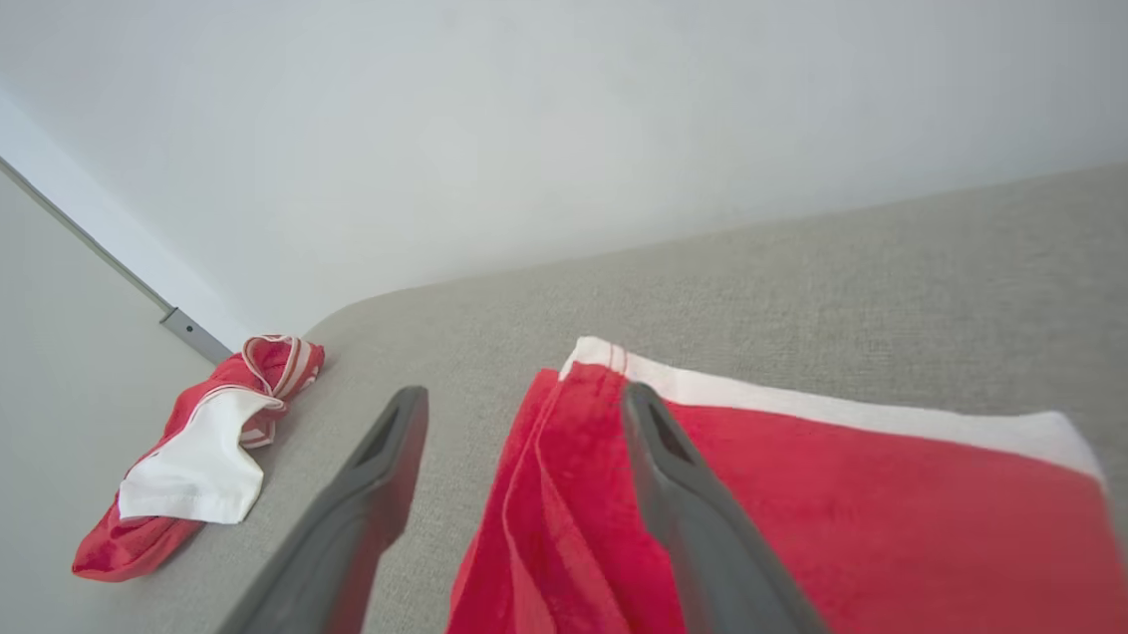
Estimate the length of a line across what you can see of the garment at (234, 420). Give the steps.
Real size ≈ 23.0 cm
Edge pixels: (130, 577), (291, 336)
Apparent size = √((291 - 130)² + (577 - 336)²) = 290 px
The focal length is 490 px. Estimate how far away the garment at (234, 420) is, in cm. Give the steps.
Distance = focal length × real size / apparent size = 490 × 23.0 / 290 = 38.9 cm
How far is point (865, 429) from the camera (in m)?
0.184
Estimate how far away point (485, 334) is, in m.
0.394
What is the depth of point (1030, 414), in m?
0.156
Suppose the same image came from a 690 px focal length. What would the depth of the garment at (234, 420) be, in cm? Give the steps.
Distance = focal length × real size / apparent size = 690 × 23.0 / 290 = 54.7 cm
